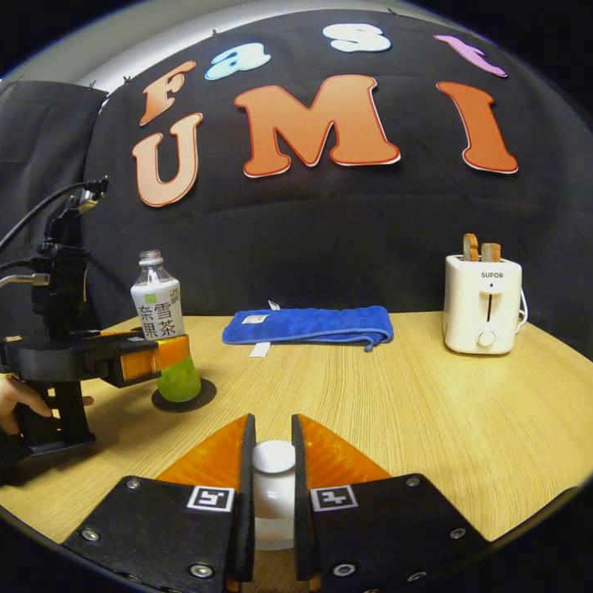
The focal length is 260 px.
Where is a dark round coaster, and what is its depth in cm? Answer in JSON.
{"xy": [170, 406], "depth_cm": 28.5}
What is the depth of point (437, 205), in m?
0.441
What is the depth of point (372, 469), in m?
0.083
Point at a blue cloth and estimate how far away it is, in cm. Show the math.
Pixel: (331, 326)
Endpoints: (222, 333), (392, 327)
Size in the image = sqrt((392 - 222)^2 + (333 - 327)^2) = 170 px
Real size: about 33.7 cm
Distance = focal length * real size / size in the image = 260 * 33.7 / 170 = 51.5 cm
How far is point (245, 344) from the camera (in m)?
0.497
